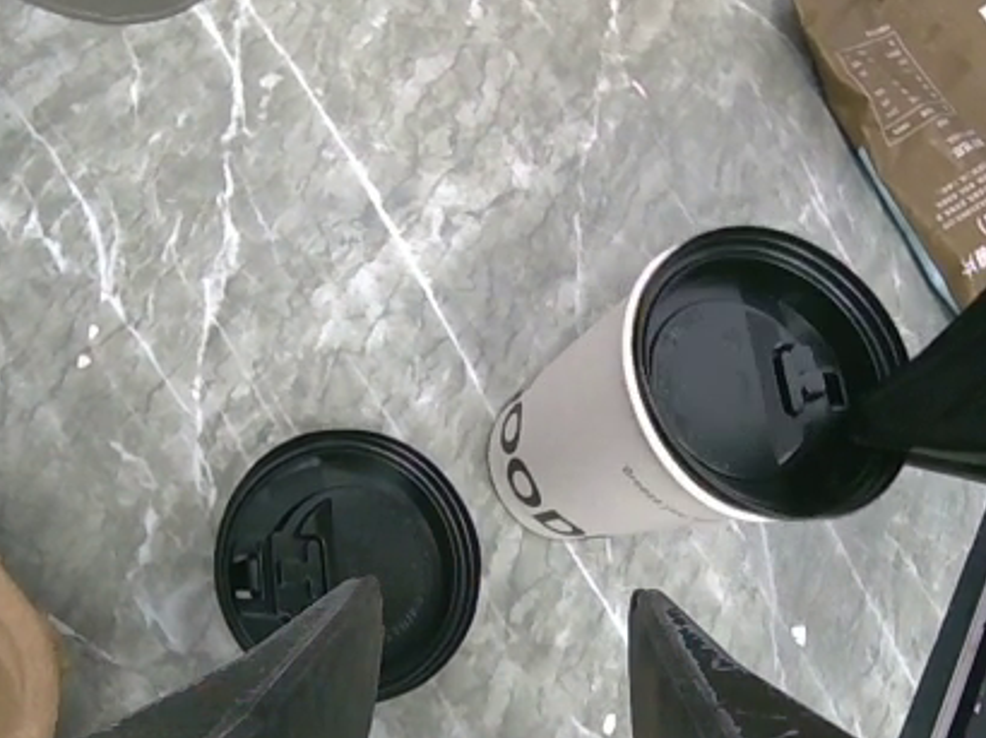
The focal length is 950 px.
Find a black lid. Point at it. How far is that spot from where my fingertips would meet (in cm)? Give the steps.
Where the fingertips would meet: at (502, 608), depth ~ 14.9 cm
Black lid: at (342, 503), depth ~ 32.9 cm
Forward = object depth - fingertip depth = 32.9 - 14.9 = 18.0 cm
Right of the fingertips ~ -6.3 cm
Down from the fingertips ~ -1.5 cm
Distance = sqrt(forward**2 + right**2 + down**2) = sqrt(18.0**2 + (-6.3)**2 + (-1.5)**2) = 19.1 cm
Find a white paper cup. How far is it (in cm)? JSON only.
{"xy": [583, 467], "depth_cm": 29.4}
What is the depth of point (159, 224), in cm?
32.3
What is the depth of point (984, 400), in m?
0.248
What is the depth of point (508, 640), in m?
0.352
